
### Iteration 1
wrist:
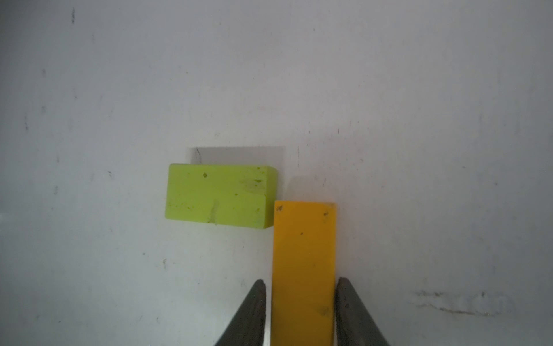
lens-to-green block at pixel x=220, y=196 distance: 4 inches.

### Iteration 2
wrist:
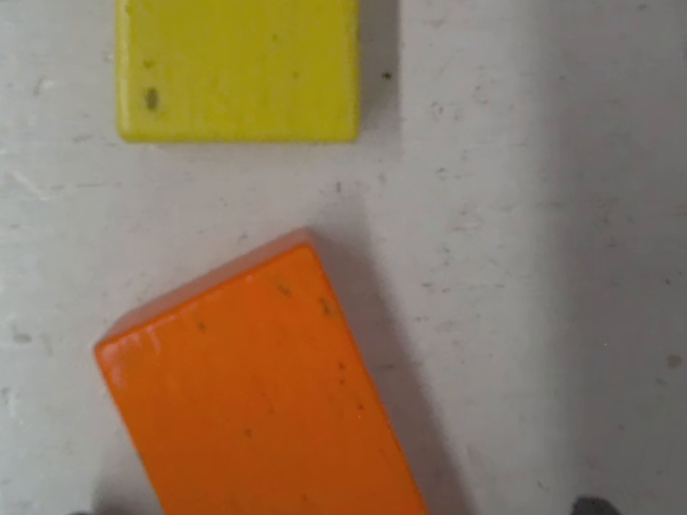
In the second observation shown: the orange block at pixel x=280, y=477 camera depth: 4 inches.
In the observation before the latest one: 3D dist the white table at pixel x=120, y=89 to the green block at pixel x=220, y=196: 5 inches.
